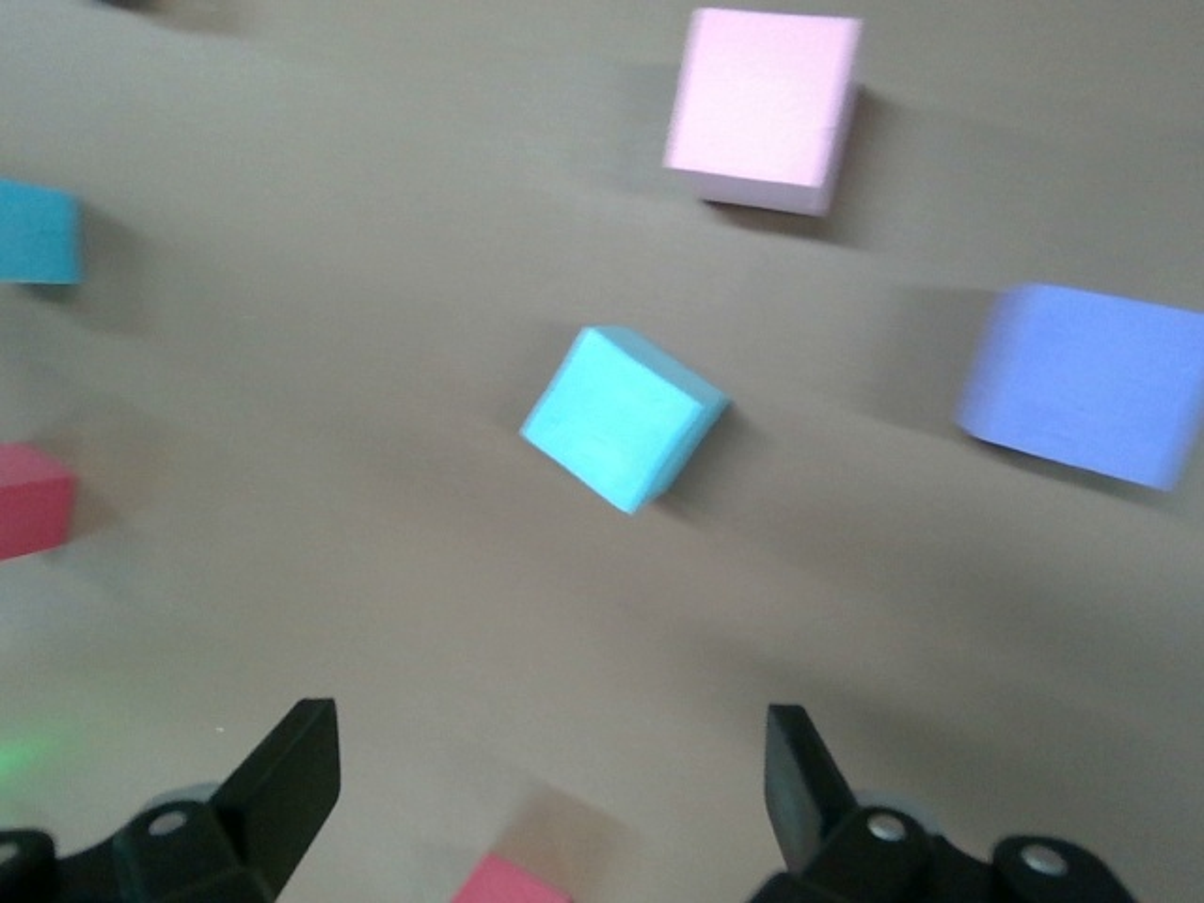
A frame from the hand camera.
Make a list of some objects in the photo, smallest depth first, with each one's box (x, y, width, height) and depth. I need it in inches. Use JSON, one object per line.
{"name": "blue cube", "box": [959, 284, 245, 207], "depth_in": 10.0}
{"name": "pink cube", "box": [664, 8, 198, 206], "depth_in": 11.0}
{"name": "blue cube", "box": [521, 325, 207, 189], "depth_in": 12.5}
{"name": "blue cube", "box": [0, 181, 81, 103], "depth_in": 19.2}
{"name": "pink cube", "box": [0, 444, 75, 115], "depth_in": 20.1}

